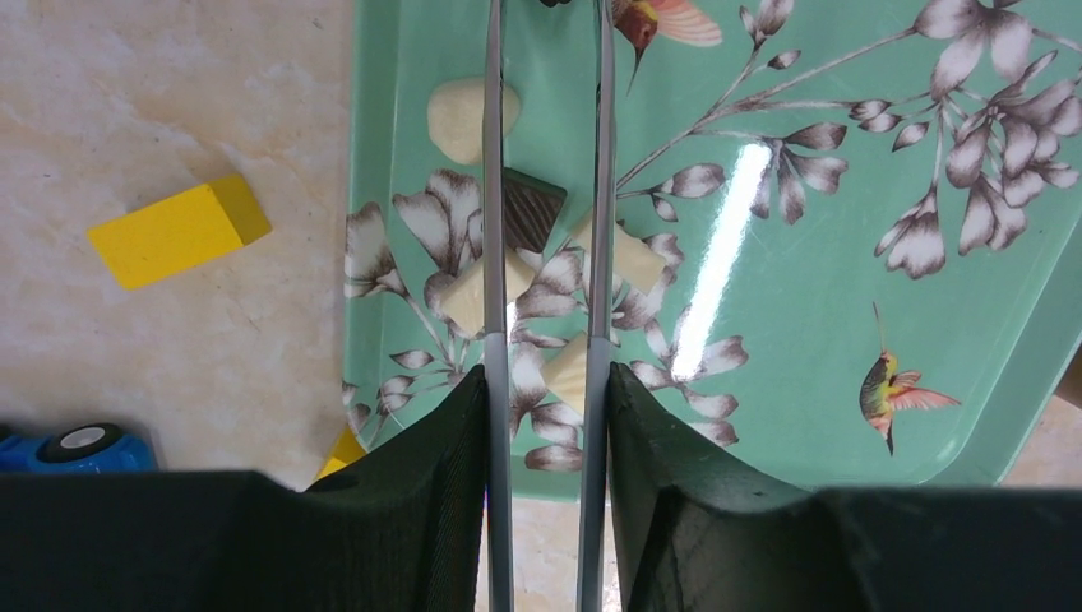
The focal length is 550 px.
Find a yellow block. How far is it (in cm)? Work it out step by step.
Position in the image: (204, 222)
Edge pixels: (166, 199), (193, 267)
Apparent size = sqrt((193 - 166)^2 + (267 - 199)^2) = 73 px
Physical size: about 2.5 cm
Distance from the camera = focal length * physical size / apparent size = 550 * 2.5 / 73 = 18.8 cm
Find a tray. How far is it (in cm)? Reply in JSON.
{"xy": [850, 153], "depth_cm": 21.5}
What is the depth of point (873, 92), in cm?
20.7
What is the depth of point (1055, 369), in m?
0.241
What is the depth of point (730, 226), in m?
0.223
